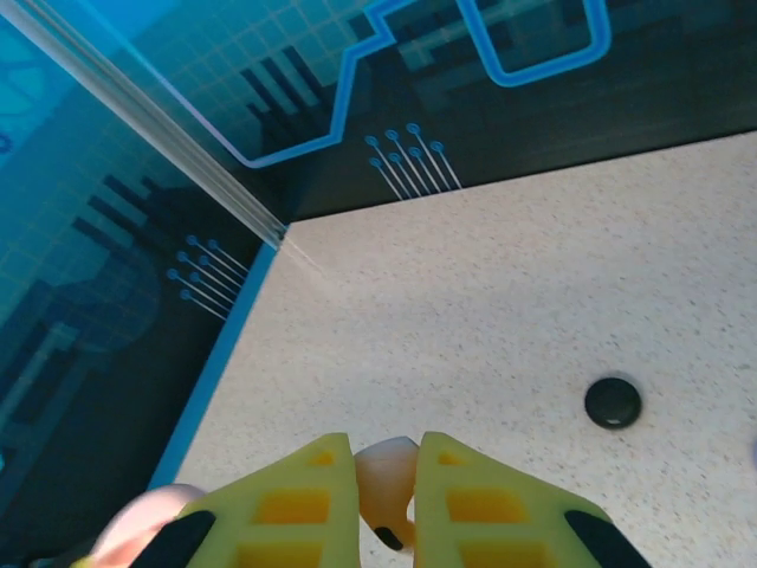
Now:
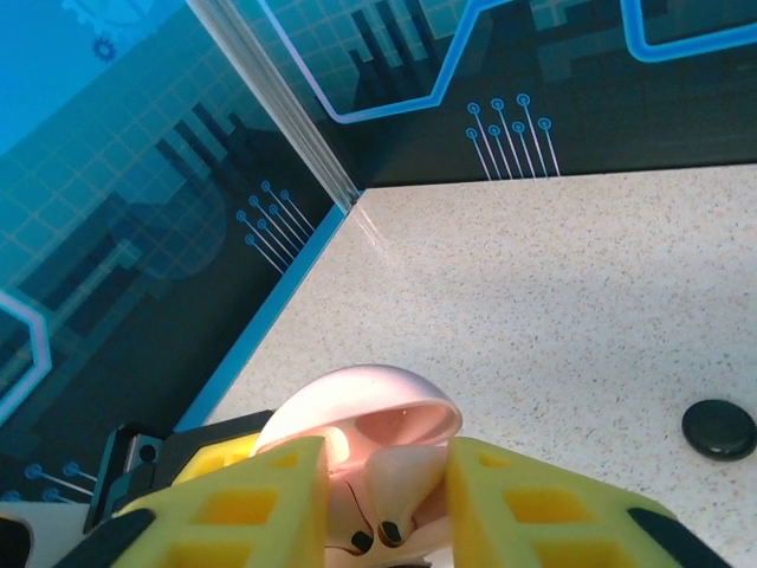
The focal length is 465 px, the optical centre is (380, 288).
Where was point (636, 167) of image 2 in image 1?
[524, 172]
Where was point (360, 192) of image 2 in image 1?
[286, 226]
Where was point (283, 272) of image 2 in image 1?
[225, 318]
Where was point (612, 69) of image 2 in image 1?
[481, 95]
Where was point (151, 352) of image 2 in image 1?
[107, 425]
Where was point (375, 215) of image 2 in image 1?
[303, 248]
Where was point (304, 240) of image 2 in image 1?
[240, 283]
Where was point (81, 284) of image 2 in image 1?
[20, 376]
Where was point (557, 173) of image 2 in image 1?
[459, 186]
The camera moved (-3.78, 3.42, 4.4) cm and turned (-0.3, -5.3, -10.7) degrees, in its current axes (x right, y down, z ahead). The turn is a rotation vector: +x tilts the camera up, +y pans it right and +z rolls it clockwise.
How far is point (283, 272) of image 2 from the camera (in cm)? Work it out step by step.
Same point in image 1: (225, 318)
Lens distortion: small
With the camera's turn undone = (225, 318) rotated by (0.3, 5.3, 10.7) degrees = (269, 290)
Parallax in y = 290 − 272 = 18 px
Pixels from centre = 290 − 288 = 2 px
Depth = (focal length × move down − pixels from centre × move ahead) / parallax = (465 × 3.42 − 2 × 4.4) / 18 = (1590.3 − 8.8) / 18 = 1581.5 / 18 = 87.9 cm
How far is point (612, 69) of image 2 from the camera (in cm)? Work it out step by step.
Same point in image 1: (481, 95)
Lens distortion: small
With the camera's turn undone = (481, 95) rotated by (0.3, 5.3, 10.7) degrees = (563, 113)
Parallax in x = 563 − 612 = -49 px
Pixels from centre = 563 − 380 = 183 px
Depth = (focal length × move right − pixels from centre × move ahead) / parallax = (465 × (-3.78) − 183 × 4.4) / (-49) = (-1757.7 − 805.2) / (-49) = -2562.9 / (-49) = 52.3 cm
